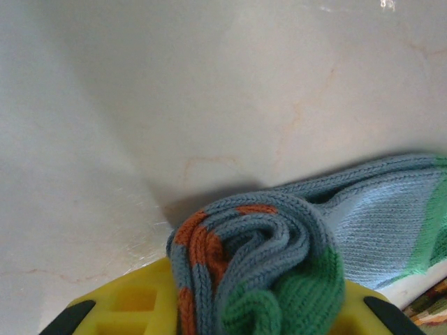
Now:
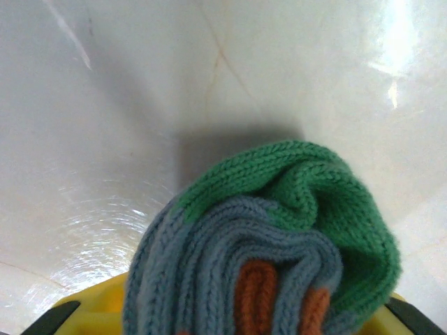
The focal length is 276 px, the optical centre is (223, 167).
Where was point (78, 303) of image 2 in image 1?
on the gripper
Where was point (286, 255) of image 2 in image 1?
moved
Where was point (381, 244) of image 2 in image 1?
moved
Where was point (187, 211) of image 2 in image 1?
moved
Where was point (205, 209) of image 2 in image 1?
moved
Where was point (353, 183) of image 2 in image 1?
moved
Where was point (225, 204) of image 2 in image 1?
moved
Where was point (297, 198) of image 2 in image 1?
moved
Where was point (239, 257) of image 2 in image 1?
moved
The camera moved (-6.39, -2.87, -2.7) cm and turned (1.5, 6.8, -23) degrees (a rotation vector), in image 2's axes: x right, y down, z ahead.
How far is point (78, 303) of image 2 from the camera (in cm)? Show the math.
Match in image 1: it moves with the camera, so can't triangulate
Depth by eye ~ 6.1 cm
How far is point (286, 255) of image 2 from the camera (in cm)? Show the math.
Match in image 1: it moved, so can't triangulate
Depth by eye ~ 6.1 cm
